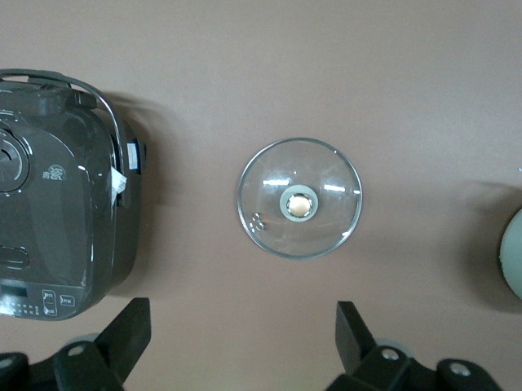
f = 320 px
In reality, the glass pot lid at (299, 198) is 24 centimetres wide.
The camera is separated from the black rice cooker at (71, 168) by 43 centimetres.
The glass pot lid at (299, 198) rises 4 centimetres from the table.
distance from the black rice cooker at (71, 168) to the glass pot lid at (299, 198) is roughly 36 centimetres
